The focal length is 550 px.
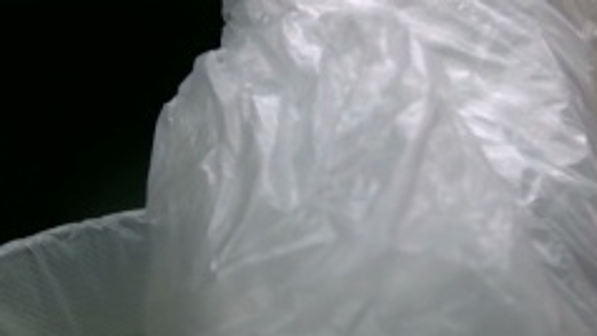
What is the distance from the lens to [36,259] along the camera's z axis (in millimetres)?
311

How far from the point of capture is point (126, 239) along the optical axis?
1.096ft

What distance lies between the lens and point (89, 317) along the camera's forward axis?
1.075ft

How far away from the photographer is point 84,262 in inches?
12.81

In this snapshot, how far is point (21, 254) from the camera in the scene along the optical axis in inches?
12.06

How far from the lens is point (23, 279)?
0.307 m

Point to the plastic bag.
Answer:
(395, 246)
